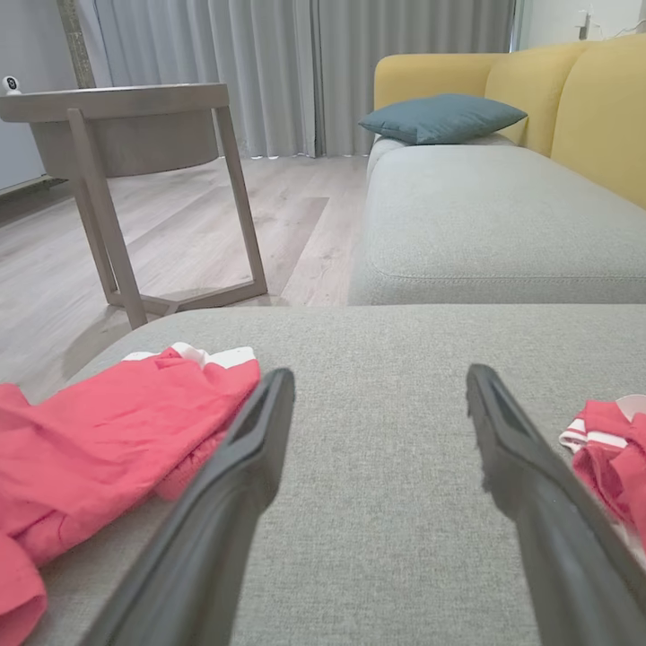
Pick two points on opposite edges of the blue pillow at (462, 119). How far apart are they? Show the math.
True span ≈ 61.8 cm
Edges: (363, 119), (521, 119)
Apparent span = 521 - 363 = 158 px
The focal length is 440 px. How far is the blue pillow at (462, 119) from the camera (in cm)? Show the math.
Distance from the camera = focal length · true span / apparent span = 440 · 61.8 / 158 = 172.1 cm
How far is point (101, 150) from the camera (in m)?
0.824
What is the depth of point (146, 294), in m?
1.353
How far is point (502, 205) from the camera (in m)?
0.770
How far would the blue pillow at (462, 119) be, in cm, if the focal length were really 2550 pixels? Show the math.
Distance from the camera = focal length · true span / apparent span = 2550 · 61.8 / 158 = 997.4 cm
